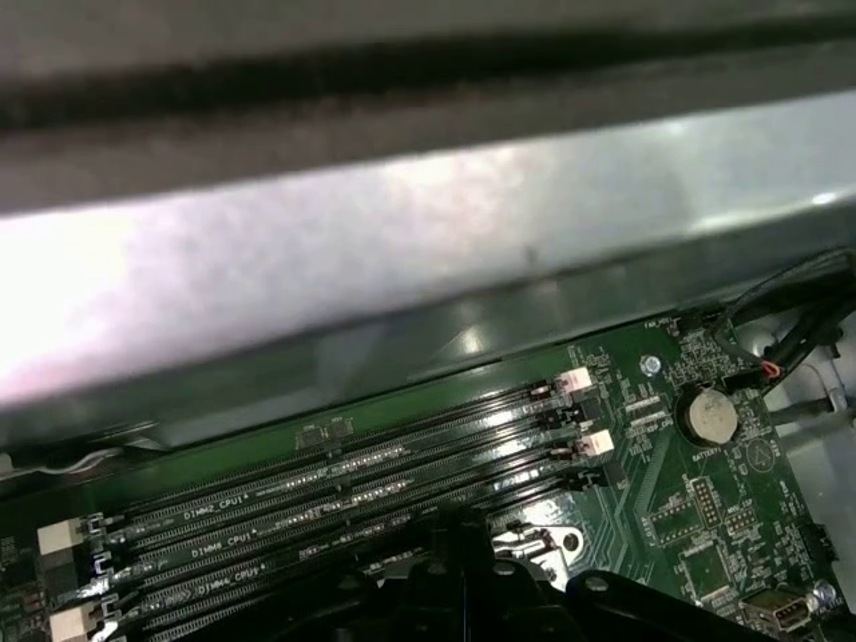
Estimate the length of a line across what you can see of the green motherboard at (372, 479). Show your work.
Real size ≈ 24.0 cm
Edge pixels: (85, 480), (793, 478)
Size in pixels = √((793 − 85)² + (480 − 478)²) = 708 px
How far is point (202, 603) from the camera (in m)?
0.146
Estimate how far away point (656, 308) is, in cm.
18.9
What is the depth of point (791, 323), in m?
0.233
